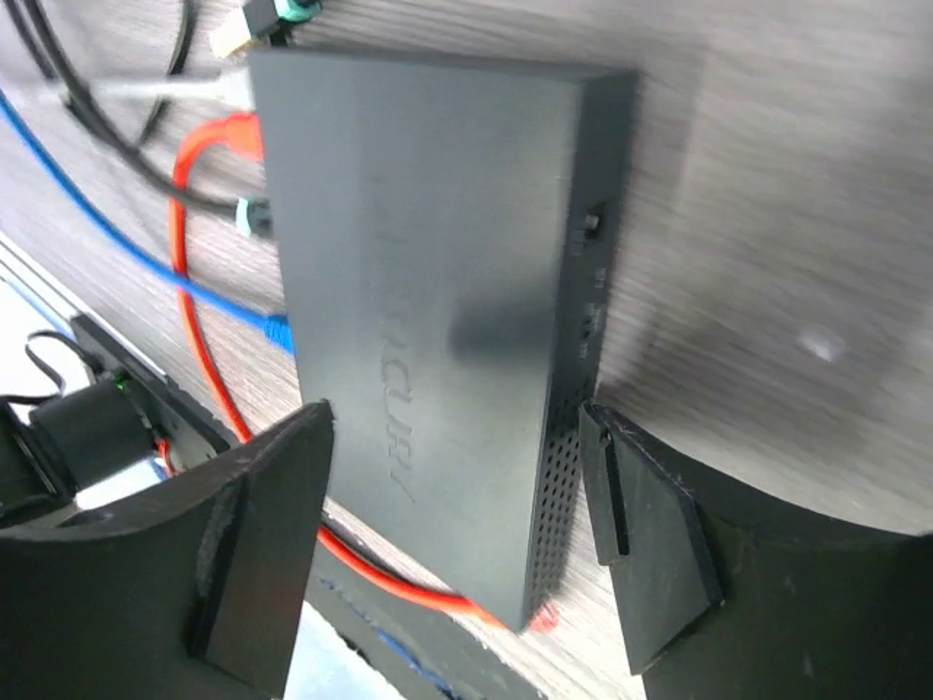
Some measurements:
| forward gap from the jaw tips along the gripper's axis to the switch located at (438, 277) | 0.7 inches. |
